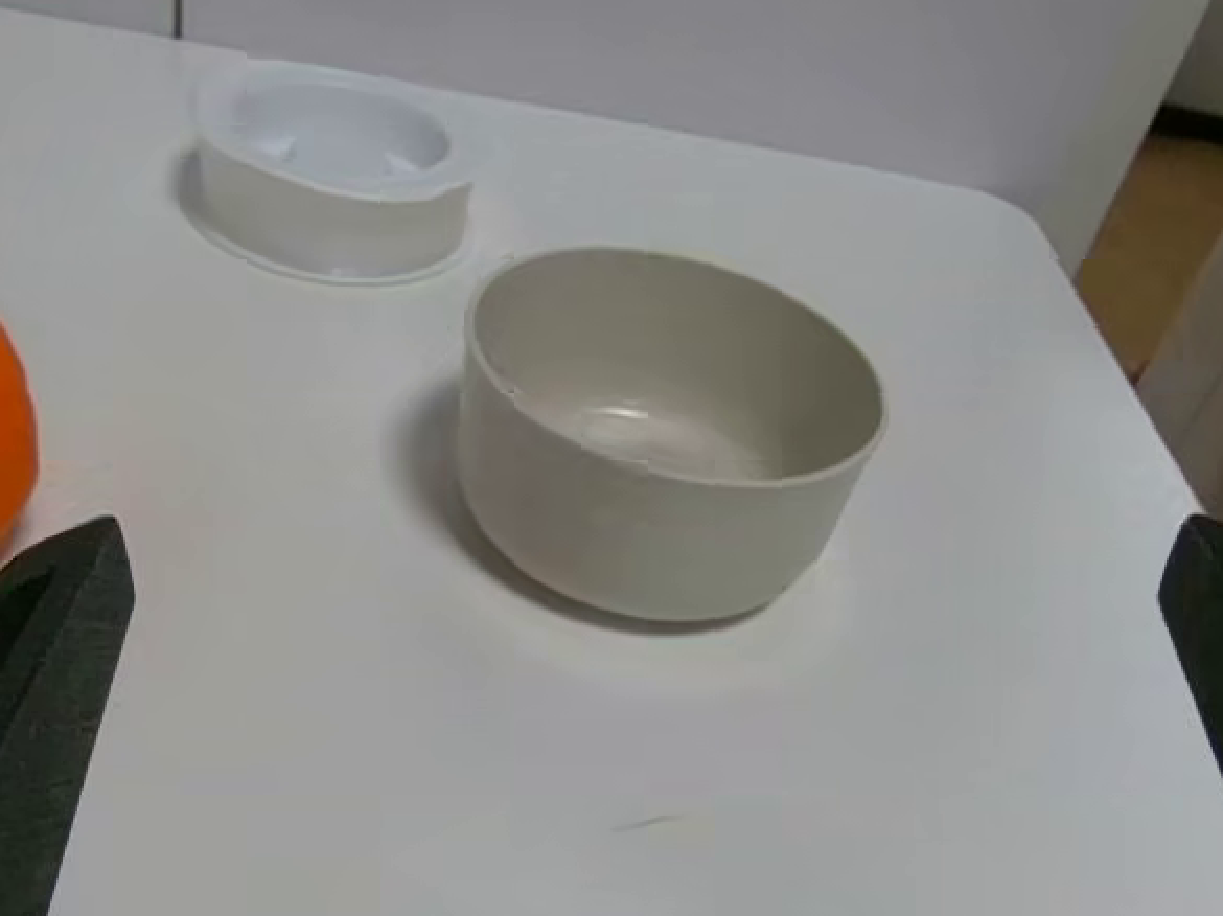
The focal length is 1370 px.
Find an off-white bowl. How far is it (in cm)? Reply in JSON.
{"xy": [667, 398], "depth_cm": 42.5}
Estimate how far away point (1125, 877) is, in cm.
32.8
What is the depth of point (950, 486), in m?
0.452
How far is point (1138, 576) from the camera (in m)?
0.432
